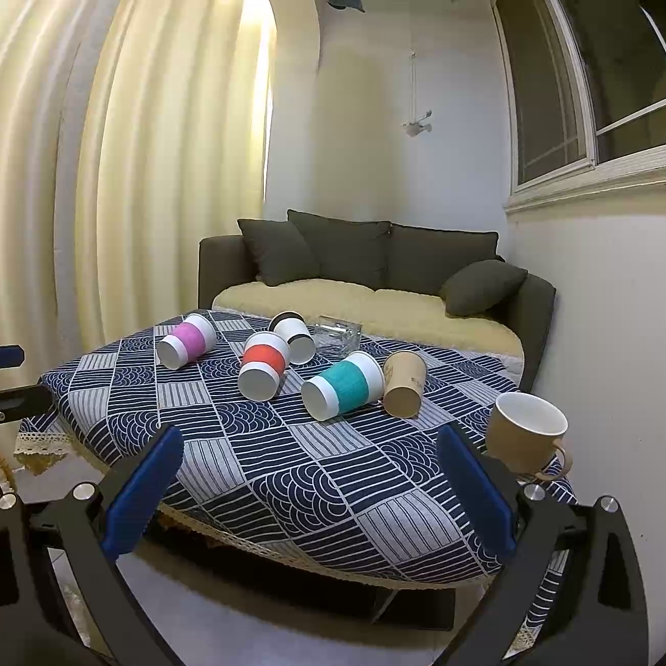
The teal-banded cup at pixel x=349, y=384 is approximately 61 millimetres in width.
The physical length of the teal-banded cup at pixel x=349, y=384 comes to roughly 108 millimetres.
When the teal-banded cup at pixel x=349, y=384 and the brown cup at pixel x=525, y=429 are compared by distance to the camera, the closer is the brown cup.
A straight line from the teal-banded cup at pixel x=349, y=384 to the brown cup at pixel x=525, y=429 would be 214 millimetres long.
